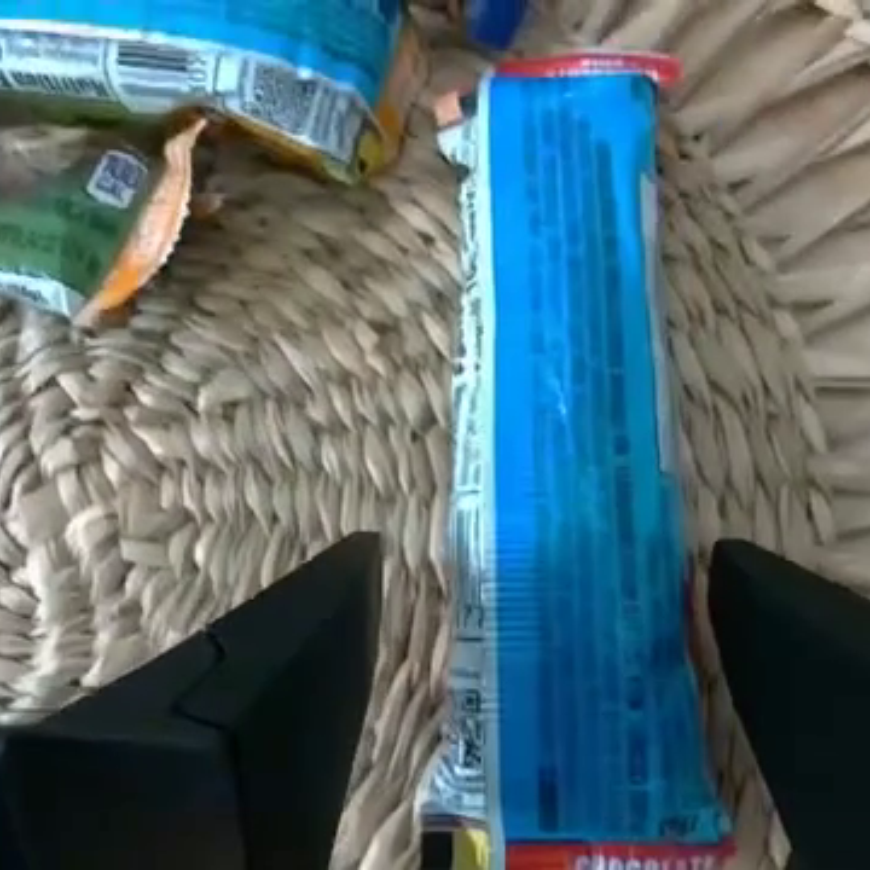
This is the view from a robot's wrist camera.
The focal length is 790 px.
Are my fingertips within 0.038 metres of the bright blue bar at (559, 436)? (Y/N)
Y
